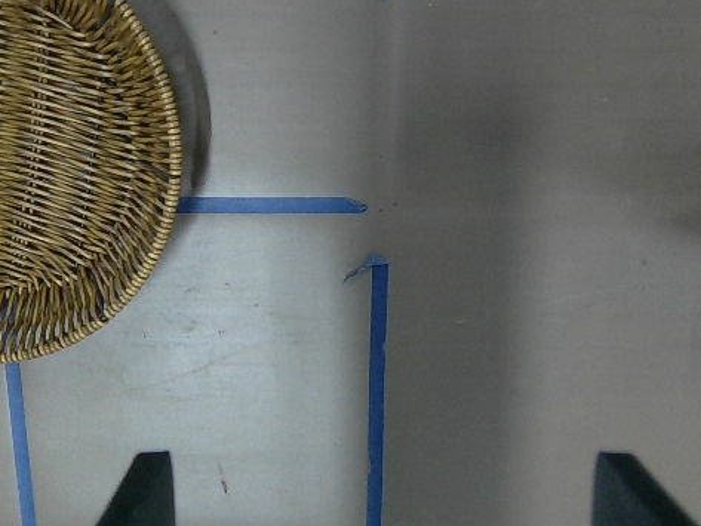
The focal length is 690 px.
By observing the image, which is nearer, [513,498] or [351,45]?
[351,45]

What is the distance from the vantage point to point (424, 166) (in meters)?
0.412

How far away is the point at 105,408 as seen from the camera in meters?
0.446

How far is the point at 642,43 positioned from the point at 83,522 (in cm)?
46.8

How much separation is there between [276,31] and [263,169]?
80 millimetres

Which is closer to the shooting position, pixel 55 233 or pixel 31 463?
pixel 55 233

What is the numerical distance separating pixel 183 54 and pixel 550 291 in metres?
0.265

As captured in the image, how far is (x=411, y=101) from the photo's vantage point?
0.403 meters

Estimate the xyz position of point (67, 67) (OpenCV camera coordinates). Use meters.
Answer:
(-0.164, -0.113, 0.386)

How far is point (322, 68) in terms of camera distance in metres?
0.397

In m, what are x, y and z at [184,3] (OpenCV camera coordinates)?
(-0.095, -0.149, 0.386)

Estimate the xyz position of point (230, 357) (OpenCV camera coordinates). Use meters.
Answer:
(-0.077, 0.061, 0.439)

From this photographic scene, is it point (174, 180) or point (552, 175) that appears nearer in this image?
point (174, 180)

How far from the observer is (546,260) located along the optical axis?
42.8 centimetres

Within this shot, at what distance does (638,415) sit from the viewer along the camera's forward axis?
1.490 feet

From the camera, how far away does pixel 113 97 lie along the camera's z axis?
39.0 centimetres

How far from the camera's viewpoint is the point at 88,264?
0.413 m

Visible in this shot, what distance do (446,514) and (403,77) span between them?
0.945 ft

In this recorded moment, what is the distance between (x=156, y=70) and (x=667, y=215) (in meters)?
0.310

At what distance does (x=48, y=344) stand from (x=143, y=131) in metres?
0.137

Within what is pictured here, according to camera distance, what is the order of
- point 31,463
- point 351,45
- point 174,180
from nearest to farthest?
point 174,180
point 351,45
point 31,463

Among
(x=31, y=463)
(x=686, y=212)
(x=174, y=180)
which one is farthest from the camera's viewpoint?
(x=31, y=463)

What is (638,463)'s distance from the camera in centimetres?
14.3
